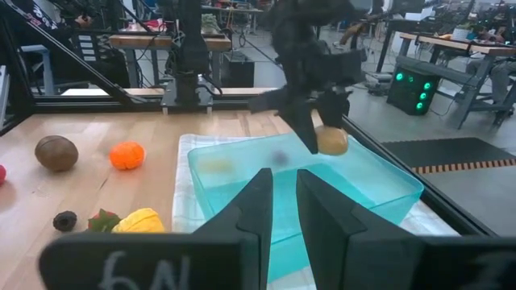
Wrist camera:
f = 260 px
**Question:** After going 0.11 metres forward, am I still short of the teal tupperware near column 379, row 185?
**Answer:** Yes

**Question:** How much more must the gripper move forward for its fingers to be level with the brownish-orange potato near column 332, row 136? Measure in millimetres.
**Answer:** 252 millimetres ahead.

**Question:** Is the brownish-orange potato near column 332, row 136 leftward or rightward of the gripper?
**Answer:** From what I can see, right.

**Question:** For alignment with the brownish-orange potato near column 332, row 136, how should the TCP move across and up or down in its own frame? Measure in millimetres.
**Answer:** Shift 95 millimetres right and 66 millimetres down.

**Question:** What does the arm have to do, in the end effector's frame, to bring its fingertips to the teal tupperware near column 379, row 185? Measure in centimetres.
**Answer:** It's 17.0 centimetres right, 14.0 centimetres down and 24.2 centimetres forward in the gripper's frame.

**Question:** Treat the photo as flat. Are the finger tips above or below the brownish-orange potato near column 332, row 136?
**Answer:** In the photo, the finger tips are below the brownish-orange potato near column 332, row 136.

